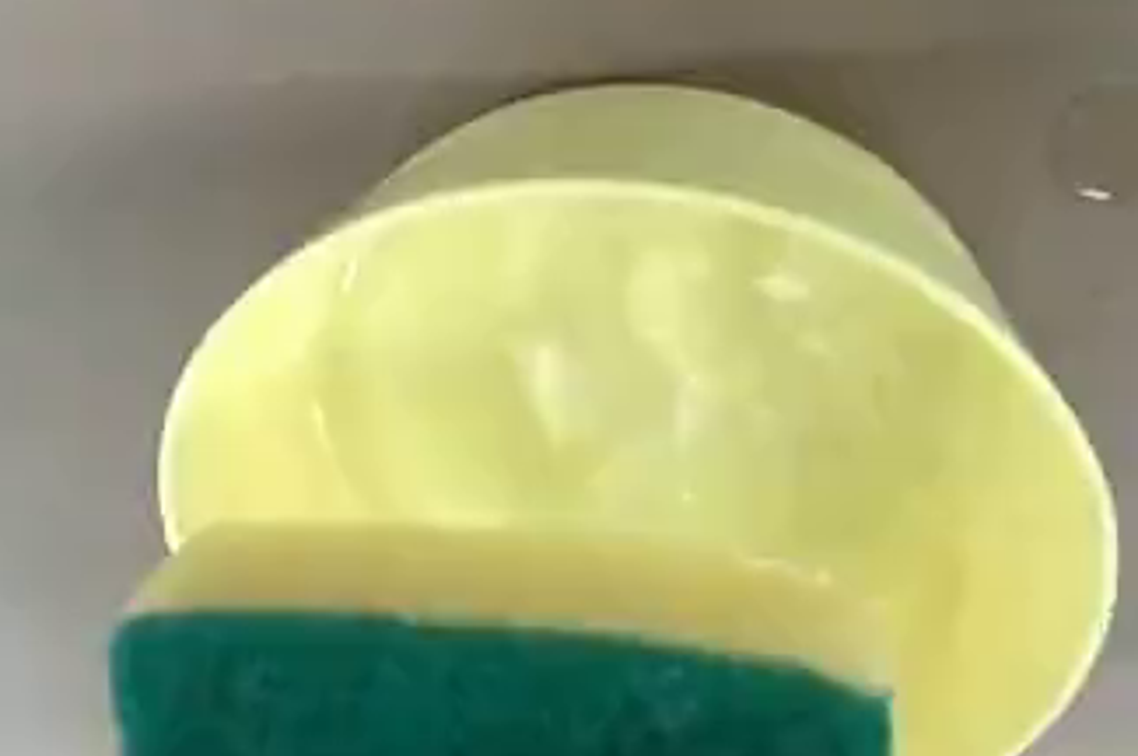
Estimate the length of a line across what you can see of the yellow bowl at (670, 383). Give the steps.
Actual size ≈ 9.9 cm
Edge pixels: (287, 255), (1116, 578)
Apparent size = sqrt((1116 - 287)^2 + (578 - 255)^2) = 890 px
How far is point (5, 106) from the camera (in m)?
0.19
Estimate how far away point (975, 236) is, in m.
0.18
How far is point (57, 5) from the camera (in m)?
0.17
